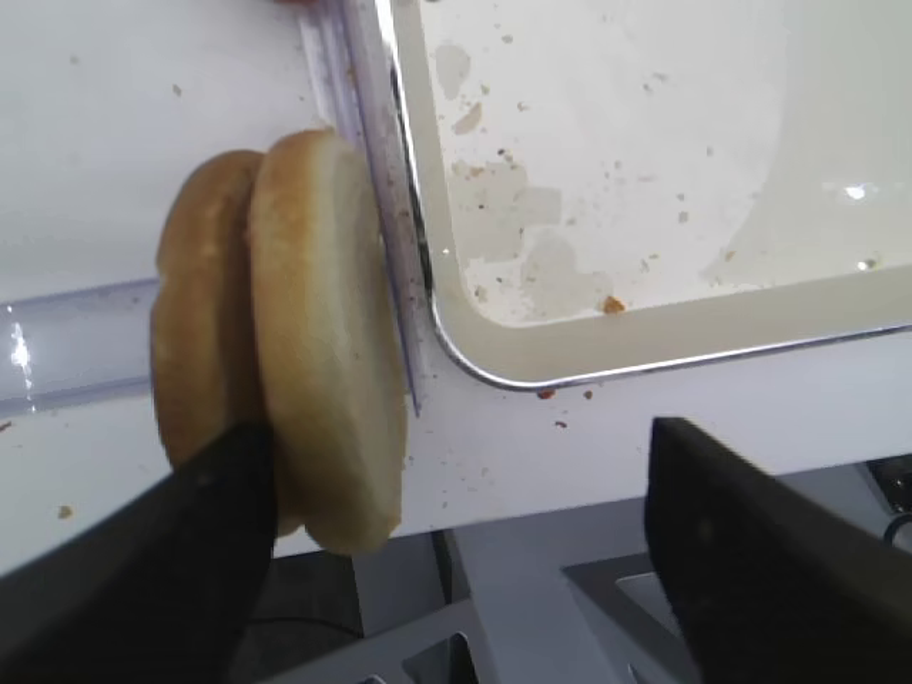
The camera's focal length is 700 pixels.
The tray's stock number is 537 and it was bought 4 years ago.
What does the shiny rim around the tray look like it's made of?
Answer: Metal, by the look of it.
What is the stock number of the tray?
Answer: The tray's stock number is 537.
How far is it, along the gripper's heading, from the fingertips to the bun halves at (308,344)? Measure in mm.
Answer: 5 millimetres.
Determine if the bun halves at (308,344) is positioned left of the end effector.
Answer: Yep.
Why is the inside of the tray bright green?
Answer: It's off-white, not green.
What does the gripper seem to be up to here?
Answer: It seems to be handling bread or buns, perhaps as part of preparing food.
